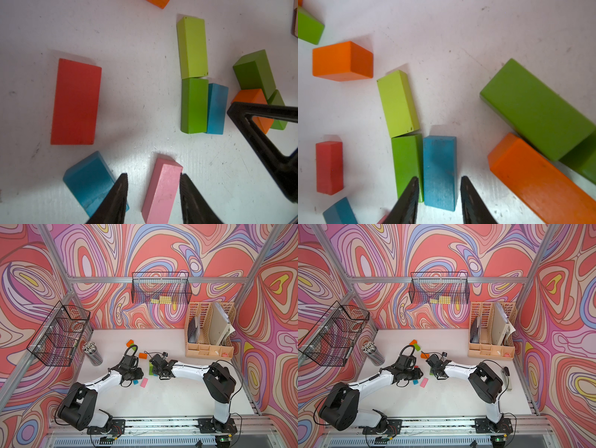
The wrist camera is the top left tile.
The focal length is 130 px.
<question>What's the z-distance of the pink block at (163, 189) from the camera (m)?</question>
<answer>0.134 metres</answer>
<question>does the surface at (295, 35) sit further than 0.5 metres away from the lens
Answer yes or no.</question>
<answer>no</answer>
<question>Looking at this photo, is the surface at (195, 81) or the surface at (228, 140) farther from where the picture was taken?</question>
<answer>the surface at (228, 140)</answer>
